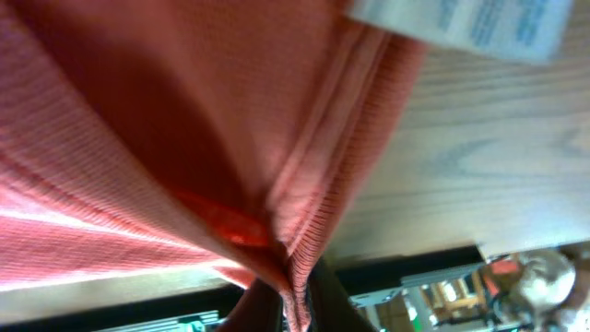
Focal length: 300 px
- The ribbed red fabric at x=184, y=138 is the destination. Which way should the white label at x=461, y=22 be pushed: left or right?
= left
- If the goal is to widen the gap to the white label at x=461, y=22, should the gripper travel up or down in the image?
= down
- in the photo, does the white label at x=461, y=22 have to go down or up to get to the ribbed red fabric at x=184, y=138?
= down
